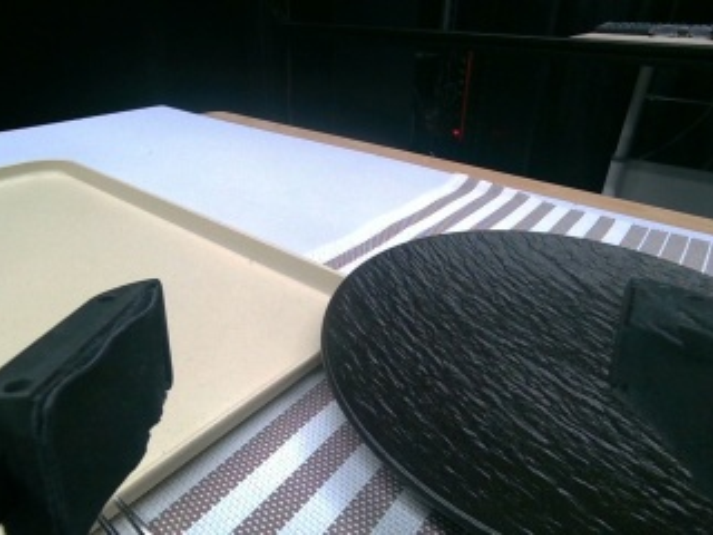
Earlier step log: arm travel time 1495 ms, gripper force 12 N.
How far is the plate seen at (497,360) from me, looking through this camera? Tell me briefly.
21.0 cm.

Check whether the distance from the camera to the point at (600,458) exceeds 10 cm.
yes

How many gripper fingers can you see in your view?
Two fingers.

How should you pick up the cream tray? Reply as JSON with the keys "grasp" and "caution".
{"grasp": "close your fingers on its raised rim", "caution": "keep it level and avoid knocking the item beside it"}

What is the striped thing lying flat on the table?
It is a woven placemat.

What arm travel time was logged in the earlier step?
The logged arm travel time was 1495 ms.

